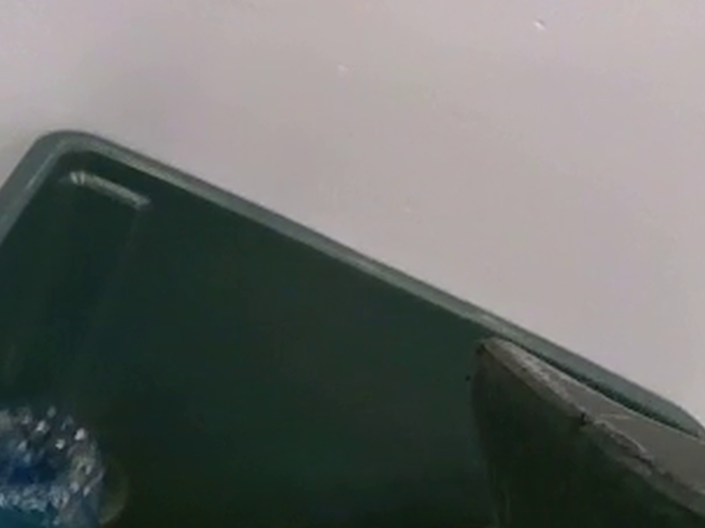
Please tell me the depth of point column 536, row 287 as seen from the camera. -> about 395 mm
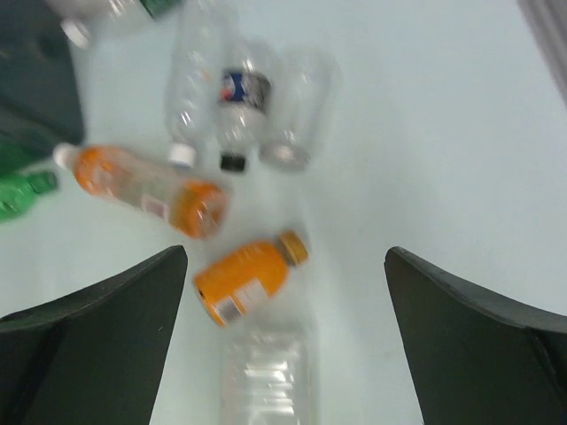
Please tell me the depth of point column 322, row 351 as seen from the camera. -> about 375 mm
